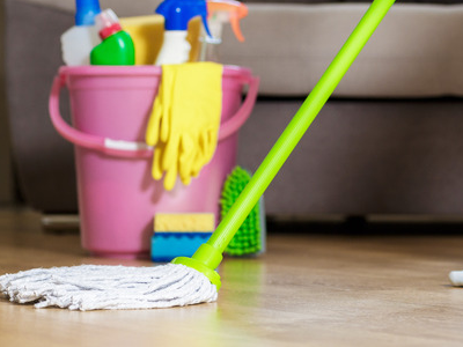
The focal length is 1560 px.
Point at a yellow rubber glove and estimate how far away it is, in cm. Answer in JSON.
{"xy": [184, 120], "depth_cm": 239.9}
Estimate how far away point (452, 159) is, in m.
2.785
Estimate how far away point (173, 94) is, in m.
2.398
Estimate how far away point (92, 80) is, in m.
2.457
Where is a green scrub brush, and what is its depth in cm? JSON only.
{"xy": [252, 222], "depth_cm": 244.0}
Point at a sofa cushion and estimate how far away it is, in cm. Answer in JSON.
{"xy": [420, 49], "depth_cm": 274.5}
